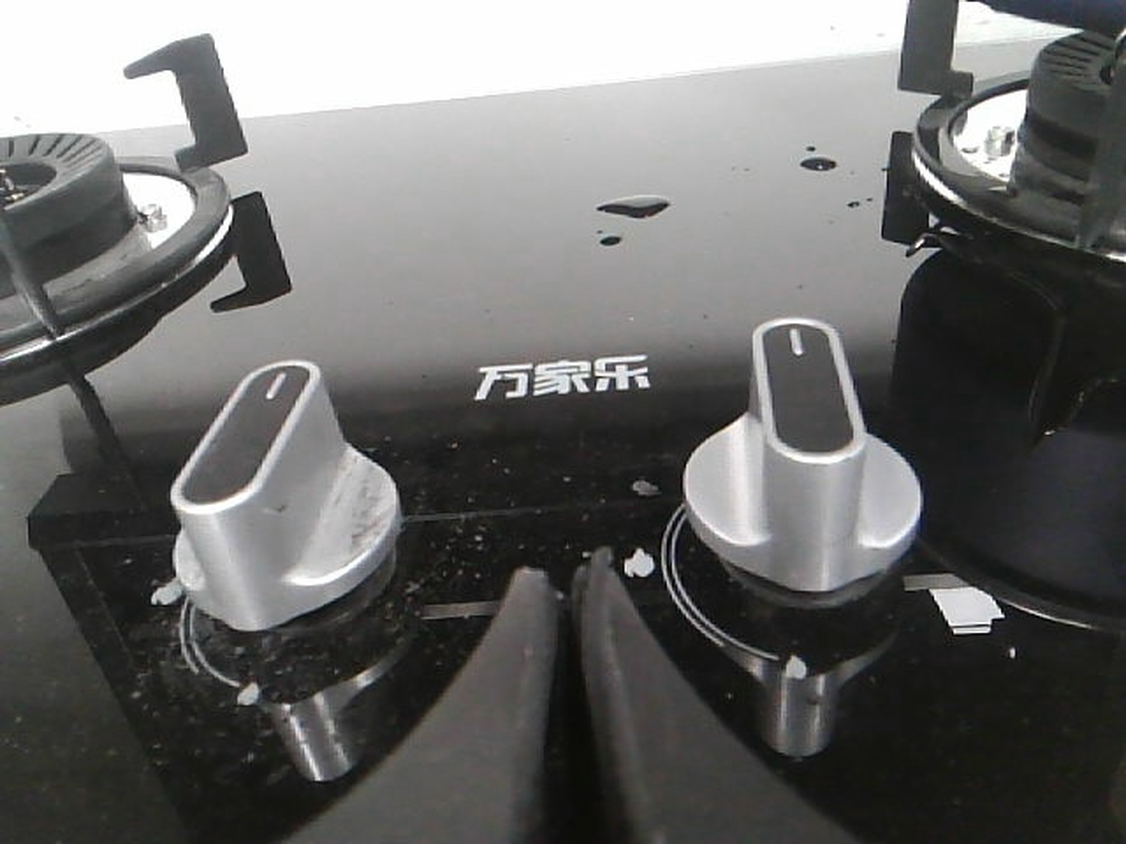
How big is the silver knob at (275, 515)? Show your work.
True size ≈ 3.8 cm
Opposite edges: (216, 420), (329, 600)
Apparent size = √((329 - 216)² + (600 - 420)²) = 213 px
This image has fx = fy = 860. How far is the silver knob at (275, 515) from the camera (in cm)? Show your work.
Distance from the camera = focal length · true size / apparent size = 860 · 3.8 / 213 = 15.3 cm
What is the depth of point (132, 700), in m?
0.157
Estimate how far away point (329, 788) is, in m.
0.138
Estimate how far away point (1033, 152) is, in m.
0.283
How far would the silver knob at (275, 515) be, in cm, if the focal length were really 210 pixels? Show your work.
Distance from the camera = focal length · true size / apparent size = 210 · 3.8 / 213 = 3.7 cm
